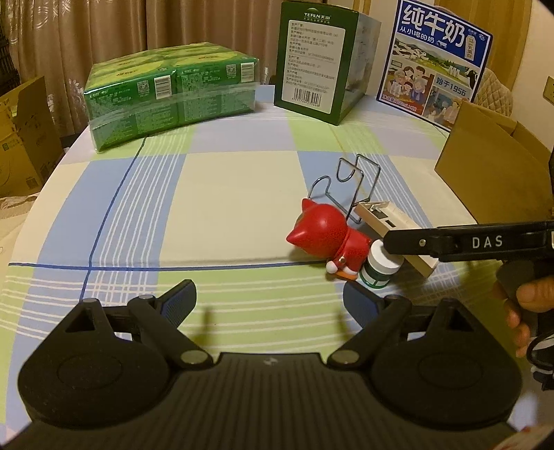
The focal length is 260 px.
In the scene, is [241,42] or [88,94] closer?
[88,94]

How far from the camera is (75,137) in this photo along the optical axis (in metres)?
1.131

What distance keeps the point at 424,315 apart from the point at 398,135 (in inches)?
16.73

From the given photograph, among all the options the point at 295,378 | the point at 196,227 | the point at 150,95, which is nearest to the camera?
the point at 295,378

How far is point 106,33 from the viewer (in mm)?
837

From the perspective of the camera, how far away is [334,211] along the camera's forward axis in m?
0.205

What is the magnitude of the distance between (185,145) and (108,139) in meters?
0.117

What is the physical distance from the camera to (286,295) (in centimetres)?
19.7

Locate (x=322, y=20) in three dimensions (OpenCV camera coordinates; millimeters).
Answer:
(77, -298, 294)

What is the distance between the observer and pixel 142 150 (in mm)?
314

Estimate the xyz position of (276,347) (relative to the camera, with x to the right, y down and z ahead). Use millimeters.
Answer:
(4, 89, 166)

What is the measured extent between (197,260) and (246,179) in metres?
0.117

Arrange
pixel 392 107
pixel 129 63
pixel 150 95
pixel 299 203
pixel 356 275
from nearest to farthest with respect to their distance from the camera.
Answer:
pixel 356 275 < pixel 299 203 < pixel 150 95 < pixel 129 63 < pixel 392 107

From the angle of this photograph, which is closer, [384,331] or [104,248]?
[384,331]

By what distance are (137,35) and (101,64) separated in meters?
0.890

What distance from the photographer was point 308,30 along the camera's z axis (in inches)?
12.39

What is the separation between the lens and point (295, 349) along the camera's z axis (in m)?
0.166

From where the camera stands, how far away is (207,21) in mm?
967

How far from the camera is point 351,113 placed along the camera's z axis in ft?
1.489

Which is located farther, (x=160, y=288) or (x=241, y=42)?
(x=241, y=42)

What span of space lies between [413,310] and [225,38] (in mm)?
1352

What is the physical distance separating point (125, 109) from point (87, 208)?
145 mm

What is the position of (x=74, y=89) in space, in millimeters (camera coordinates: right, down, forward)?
(-1091, -729, 987)
